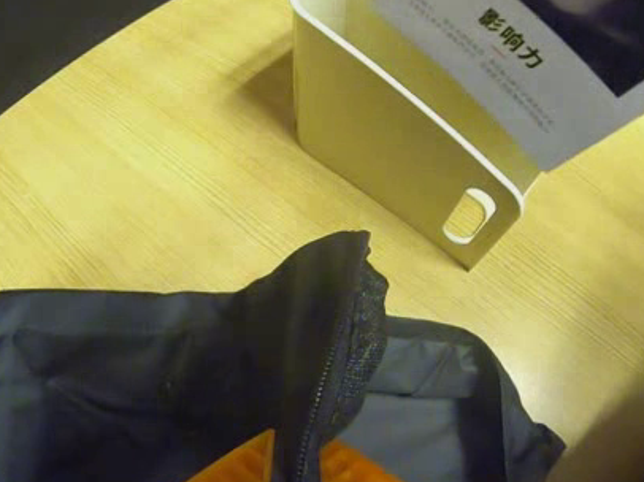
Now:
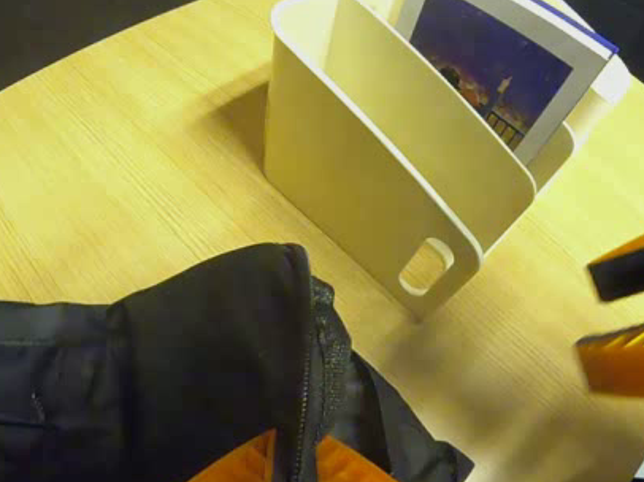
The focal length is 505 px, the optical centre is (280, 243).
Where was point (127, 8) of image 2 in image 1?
[135, 0]
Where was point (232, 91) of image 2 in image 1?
[253, 66]
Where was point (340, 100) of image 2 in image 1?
[367, 68]
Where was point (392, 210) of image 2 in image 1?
[429, 166]
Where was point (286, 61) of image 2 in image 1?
[309, 36]
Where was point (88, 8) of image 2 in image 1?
[97, 5]
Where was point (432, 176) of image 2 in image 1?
[462, 130]
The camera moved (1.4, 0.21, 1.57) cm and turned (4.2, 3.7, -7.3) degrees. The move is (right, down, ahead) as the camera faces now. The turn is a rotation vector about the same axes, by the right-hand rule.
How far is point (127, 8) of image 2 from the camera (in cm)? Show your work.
In image 1: (135, 0)
Lens distortion: too large to triangulate
Estimated depth ≈ 50.7 cm
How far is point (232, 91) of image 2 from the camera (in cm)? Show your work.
In image 1: (253, 66)
Lens distortion: too large to triangulate
Estimated depth ≈ 51.7 cm
